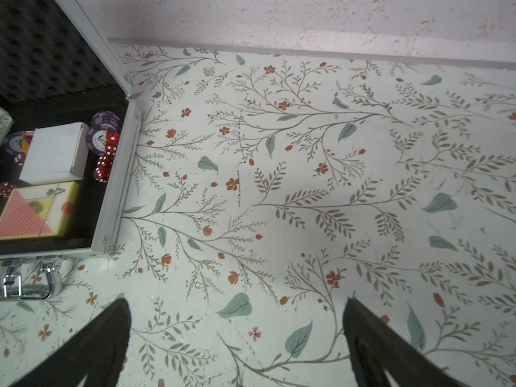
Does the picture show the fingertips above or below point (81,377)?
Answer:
Above.
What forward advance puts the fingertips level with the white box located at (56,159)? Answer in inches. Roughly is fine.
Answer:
Around 8 inches.
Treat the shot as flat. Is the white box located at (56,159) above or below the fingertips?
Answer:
Above.
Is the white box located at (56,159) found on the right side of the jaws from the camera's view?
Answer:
No.
